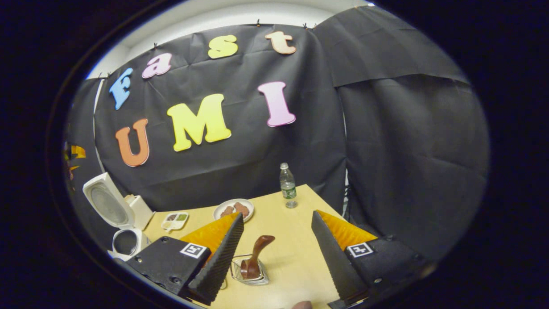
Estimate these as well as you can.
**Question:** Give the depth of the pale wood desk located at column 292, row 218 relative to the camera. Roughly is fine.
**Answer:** 51 cm

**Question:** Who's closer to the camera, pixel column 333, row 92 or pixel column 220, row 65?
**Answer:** Pixel column 220, row 65

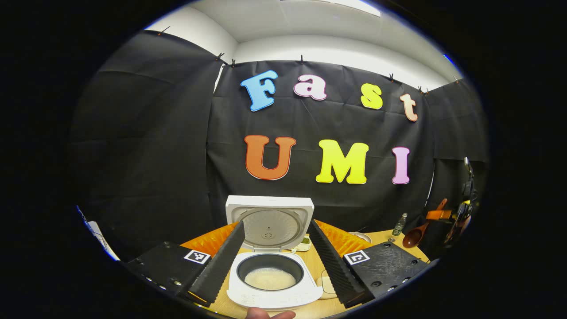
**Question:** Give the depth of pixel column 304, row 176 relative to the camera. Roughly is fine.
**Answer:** 82 cm

